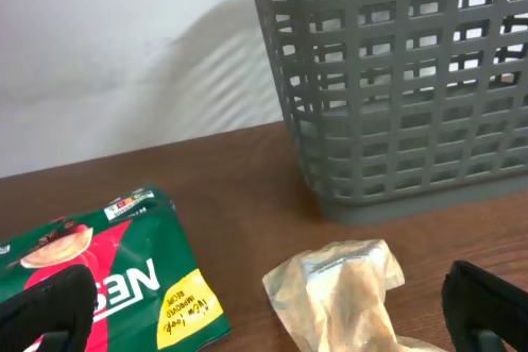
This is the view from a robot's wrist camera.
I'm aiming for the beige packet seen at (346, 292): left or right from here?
right
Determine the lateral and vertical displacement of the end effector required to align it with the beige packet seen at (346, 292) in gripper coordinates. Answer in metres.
0.048 m to the right; 0.115 m down
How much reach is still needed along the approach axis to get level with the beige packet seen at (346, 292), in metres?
0.104 m
